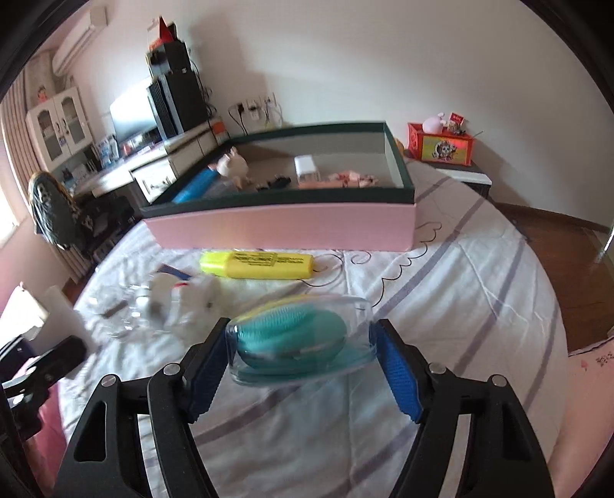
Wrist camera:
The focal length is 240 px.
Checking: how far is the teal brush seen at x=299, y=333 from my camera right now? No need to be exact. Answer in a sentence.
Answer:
The camera is separated from the teal brush seen at x=299, y=333 by 8 centimetres.
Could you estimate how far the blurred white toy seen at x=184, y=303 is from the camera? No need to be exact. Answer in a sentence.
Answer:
From where the picture was taken, the blurred white toy seen at x=184, y=303 is about 13 centimetres away.
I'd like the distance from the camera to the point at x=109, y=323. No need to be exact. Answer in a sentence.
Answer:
Measured from the camera, the point at x=109, y=323 is 17 centimetres away.
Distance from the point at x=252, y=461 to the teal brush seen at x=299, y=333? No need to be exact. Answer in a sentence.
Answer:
A string stretched from the teal brush seen at x=299, y=333 to the point at x=252, y=461 would measure 9 centimetres.
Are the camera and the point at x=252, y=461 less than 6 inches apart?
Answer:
Yes
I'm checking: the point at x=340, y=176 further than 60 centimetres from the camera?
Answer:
No
